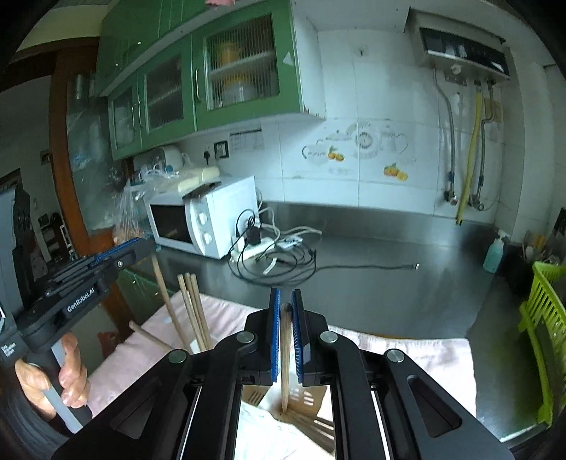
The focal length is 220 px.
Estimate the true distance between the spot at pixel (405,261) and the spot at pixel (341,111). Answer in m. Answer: About 0.605 m
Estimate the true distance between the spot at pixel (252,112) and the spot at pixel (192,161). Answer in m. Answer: About 0.601 m
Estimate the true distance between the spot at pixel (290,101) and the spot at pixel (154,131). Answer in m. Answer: About 0.589 m
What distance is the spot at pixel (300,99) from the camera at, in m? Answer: About 0.473 m
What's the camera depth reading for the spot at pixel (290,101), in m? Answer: About 0.481 m
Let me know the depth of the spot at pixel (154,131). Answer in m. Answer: About 0.696 m
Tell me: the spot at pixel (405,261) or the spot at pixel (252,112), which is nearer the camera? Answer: The spot at pixel (252,112)
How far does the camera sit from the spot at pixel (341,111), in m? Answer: About 0.708 m
